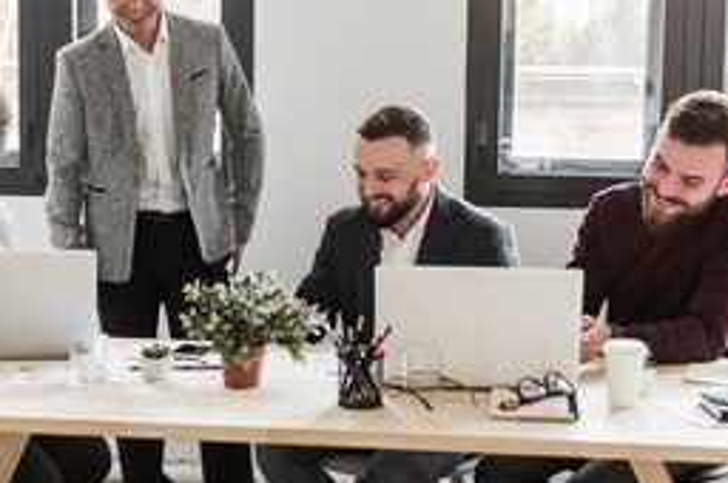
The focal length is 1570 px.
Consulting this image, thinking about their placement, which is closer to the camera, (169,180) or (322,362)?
(322,362)

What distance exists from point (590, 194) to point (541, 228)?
18 cm

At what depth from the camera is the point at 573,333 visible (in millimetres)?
3020

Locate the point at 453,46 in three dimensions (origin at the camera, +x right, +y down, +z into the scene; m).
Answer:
(0.26, -0.58, 4.66)

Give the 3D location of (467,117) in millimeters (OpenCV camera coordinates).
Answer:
(309, -370, 4718)

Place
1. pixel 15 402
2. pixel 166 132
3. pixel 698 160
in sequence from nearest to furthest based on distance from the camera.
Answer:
pixel 15 402
pixel 698 160
pixel 166 132

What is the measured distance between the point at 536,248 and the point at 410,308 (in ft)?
5.79

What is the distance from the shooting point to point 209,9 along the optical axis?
15.9ft

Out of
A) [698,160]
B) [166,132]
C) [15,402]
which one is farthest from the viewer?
[166,132]

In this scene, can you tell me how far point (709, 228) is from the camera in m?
3.69

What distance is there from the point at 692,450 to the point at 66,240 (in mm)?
2071

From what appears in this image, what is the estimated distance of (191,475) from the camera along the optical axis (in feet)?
16.2

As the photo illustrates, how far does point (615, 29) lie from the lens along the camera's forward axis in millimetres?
4754

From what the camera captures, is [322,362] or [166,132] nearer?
[322,362]

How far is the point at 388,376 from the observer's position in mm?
3057

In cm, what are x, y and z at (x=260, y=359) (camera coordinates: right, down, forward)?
(-20, 23, 308)

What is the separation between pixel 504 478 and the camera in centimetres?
361

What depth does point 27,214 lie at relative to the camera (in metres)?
4.94

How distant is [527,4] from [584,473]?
1.77 m

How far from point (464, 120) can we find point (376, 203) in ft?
3.68

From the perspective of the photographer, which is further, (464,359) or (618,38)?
(618,38)

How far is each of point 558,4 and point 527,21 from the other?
0.11 metres

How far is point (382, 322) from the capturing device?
3035 millimetres
